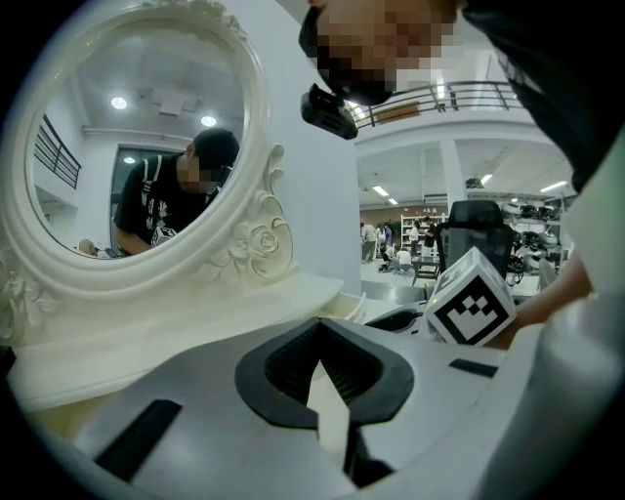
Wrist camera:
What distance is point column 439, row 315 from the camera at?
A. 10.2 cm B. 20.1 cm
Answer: A.
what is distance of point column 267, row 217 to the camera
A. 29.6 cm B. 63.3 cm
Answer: A.
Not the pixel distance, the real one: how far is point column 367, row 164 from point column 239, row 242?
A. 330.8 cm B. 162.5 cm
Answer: A.
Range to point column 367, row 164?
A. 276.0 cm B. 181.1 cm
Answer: A.
